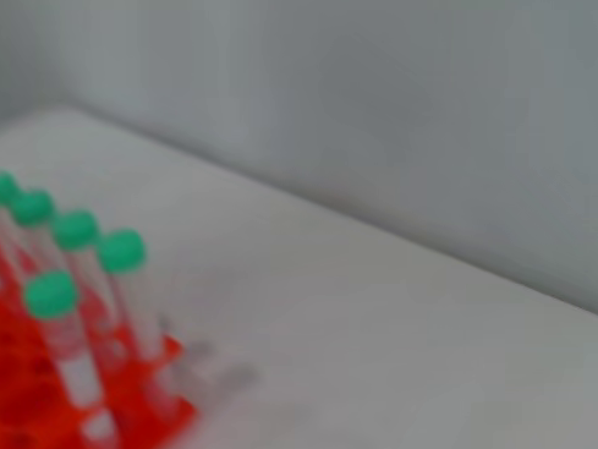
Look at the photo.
Question: does the spot at (443,166) exceed 0.35 m in distance from the camera
Answer: Yes.

Question: What distance separates the spot at (162,54) from the camera in m? Reply in plain English.
Answer: Its depth is about 0.631 m.

Question: What depth does the camera see the spot at (487,340) at in m? Reply in plain English.
Answer: The depth is 0.439 m.

Question: At what distance from the camera does the spot at (384,278) appear in m? Reply in plain English.
Answer: I'd say 0.492 m.

Question: Estimate how far from the lens the spot at (186,173) is. I need it in m. Reply in plain English.
Answer: 0.631 m.

Question: what depth is the spot at (427,432) at
I need it in m. Reply in plain English.
Answer: Maybe 0.386 m.

